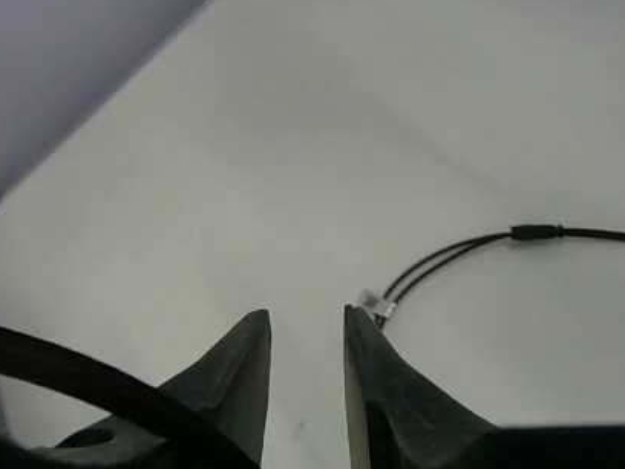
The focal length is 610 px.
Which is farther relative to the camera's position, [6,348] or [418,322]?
[418,322]

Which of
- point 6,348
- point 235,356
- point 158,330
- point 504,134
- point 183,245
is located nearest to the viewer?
point 6,348

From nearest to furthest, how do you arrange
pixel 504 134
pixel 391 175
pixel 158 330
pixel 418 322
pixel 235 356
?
pixel 235 356 → pixel 418 322 → pixel 504 134 → pixel 391 175 → pixel 158 330

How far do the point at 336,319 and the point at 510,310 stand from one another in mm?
106

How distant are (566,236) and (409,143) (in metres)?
0.129

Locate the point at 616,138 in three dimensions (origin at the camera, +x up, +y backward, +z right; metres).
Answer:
(0.055, -0.344, 0.176)

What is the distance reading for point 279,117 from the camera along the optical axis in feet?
1.620

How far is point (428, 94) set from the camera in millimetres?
429

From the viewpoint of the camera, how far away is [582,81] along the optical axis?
14.70 inches

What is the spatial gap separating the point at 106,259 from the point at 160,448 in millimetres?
468

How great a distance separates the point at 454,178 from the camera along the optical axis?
38.4 centimetres

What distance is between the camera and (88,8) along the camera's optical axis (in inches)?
24.96

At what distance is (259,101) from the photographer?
0.516 metres

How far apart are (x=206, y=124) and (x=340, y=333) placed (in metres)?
0.254

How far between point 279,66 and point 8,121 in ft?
1.075

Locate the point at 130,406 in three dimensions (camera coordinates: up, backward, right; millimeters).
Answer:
(-21, -74, -22)

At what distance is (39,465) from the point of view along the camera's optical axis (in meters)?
0.041

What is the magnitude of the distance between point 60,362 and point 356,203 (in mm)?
348

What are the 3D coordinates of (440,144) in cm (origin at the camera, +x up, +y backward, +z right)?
(6.0, -40.2, 8.5)

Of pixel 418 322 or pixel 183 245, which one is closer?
pixel 418 322

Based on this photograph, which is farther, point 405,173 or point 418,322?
point 405,173

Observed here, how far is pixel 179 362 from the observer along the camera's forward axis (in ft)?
1.372

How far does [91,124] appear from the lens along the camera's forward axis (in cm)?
63.0
